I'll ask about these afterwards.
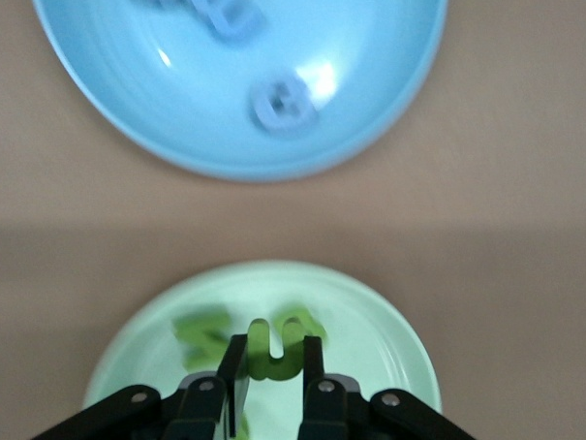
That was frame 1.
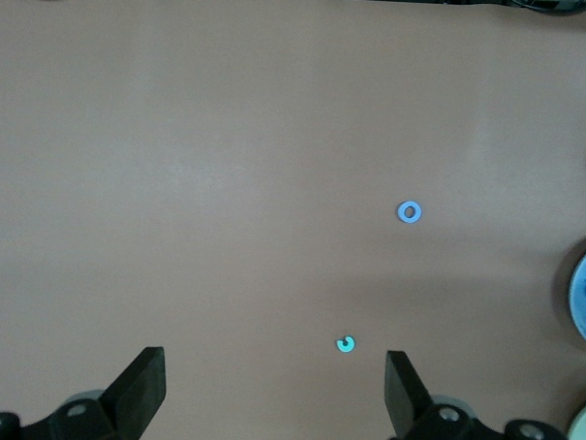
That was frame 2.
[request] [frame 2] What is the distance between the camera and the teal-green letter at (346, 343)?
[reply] The range from the camera to the teal-green letter at (346, 343) is 57.9 centimetres.
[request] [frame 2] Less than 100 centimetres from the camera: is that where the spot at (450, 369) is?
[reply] Yes.
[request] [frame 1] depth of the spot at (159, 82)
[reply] The camera sees the spot at (159, 82) at a depth of 19.5 centimetres.
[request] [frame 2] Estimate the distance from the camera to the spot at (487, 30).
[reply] The range from the camera to the spot at (487, 30) is 55.7 centimetres.
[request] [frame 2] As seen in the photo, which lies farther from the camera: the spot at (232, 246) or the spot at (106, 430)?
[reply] Of the two, the spot at (232, 246) and the spot at (106, 430), the farther is the spot at (232, 246).
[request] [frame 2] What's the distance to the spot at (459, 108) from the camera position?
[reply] The spot at (459, 108) lies at roughly 56.2 centimetres from the camera.
